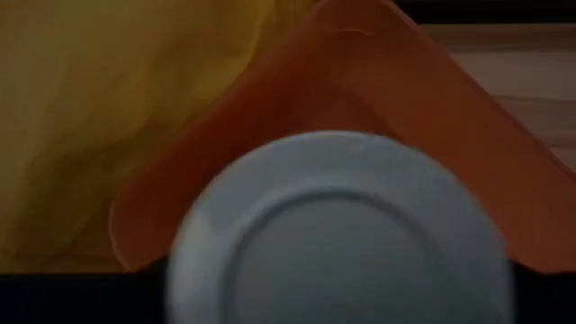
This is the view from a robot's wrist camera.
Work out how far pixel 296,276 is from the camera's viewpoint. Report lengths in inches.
2.0 in
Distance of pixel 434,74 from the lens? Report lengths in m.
0.160 m
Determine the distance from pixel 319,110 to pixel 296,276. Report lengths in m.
0.119 m
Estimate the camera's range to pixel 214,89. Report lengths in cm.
12.0 cm
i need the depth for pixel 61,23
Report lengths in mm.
112 mm
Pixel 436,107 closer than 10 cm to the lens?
nope
